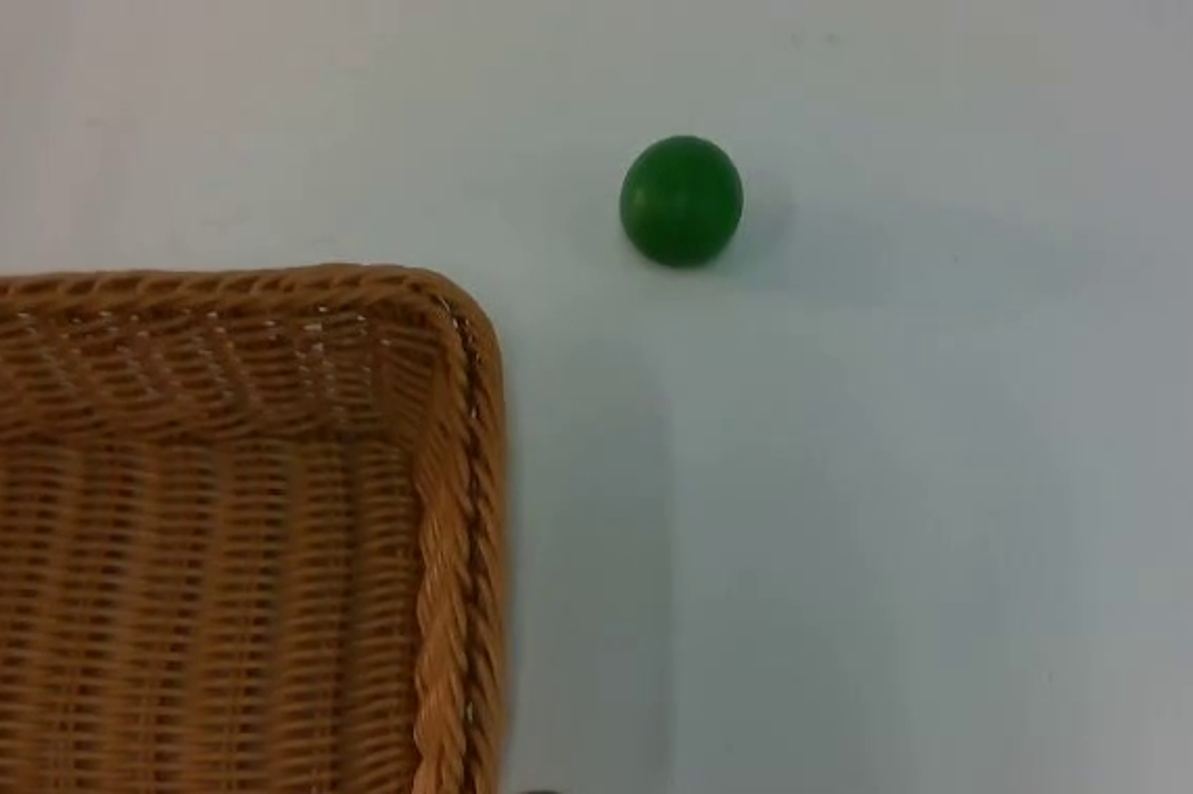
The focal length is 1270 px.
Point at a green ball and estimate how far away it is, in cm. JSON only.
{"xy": [682, 199], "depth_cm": 43.1}
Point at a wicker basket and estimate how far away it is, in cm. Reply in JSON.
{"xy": [235, 471], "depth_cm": 41.8}
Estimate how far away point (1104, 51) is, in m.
0.505
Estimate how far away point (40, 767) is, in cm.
37.8
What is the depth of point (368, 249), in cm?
46.7
